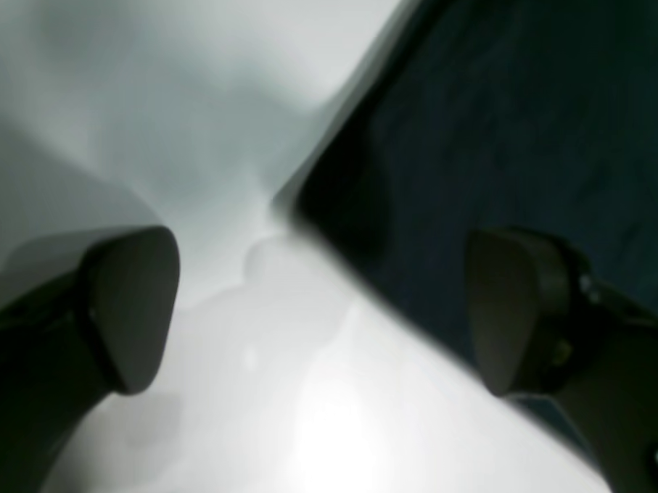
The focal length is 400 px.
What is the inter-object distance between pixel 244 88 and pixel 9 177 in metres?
0.070

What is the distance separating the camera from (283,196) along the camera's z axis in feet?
0.438

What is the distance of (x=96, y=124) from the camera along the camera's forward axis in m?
0.111

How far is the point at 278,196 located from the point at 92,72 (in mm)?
63

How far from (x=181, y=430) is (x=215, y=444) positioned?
12mm

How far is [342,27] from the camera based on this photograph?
0.144 metres

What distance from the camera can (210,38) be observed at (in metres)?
0.124

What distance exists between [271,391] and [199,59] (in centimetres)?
10.9

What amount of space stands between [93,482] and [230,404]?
1.62 inches

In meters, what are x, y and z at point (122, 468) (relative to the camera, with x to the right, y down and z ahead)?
(-0.059, 0.064, 0.110)

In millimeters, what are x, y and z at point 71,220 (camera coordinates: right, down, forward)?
(-71, -7, 108)

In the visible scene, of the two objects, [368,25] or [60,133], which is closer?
[60,133]

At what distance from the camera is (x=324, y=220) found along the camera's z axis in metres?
0.140

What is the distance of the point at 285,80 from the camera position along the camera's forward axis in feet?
0.439

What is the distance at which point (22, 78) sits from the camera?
0.104 m

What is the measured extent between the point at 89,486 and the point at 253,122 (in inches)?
4.62

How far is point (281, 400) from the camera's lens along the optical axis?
132 millimetres

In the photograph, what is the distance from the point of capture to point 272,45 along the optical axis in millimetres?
132

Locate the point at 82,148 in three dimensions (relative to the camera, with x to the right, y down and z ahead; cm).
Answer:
(-6.8, -2.7, 10.9)
